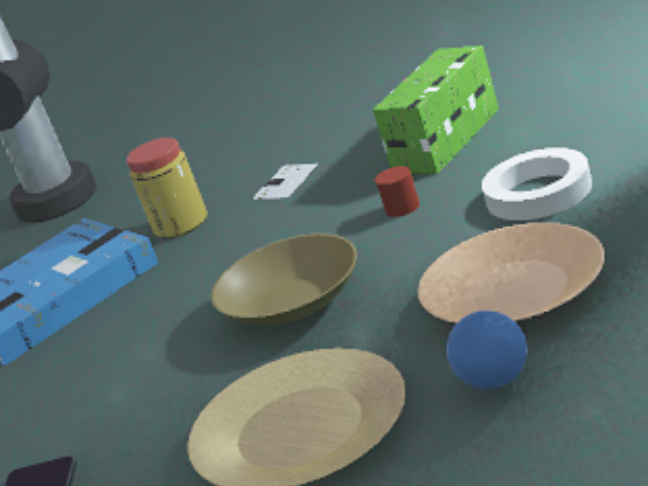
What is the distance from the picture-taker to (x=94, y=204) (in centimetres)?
173.7

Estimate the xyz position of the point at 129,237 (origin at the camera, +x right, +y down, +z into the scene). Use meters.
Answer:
(-0.235, -0.006, 1.508)

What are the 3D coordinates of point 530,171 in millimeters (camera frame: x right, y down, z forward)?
(224, -78, 1398)

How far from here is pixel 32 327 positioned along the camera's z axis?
140.9 cm

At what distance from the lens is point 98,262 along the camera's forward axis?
4.830 ft

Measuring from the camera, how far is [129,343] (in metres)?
1.35

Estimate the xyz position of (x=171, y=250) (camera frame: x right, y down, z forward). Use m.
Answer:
(-0.187, 0.009, 1.528)

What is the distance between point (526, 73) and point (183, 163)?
46.9 cm

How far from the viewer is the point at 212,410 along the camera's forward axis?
45.50 inches

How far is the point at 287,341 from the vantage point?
49.39 inches

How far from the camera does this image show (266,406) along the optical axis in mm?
1156

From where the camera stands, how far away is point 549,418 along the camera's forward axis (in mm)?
1027

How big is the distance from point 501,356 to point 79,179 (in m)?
0.87

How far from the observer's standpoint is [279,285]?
1.35m
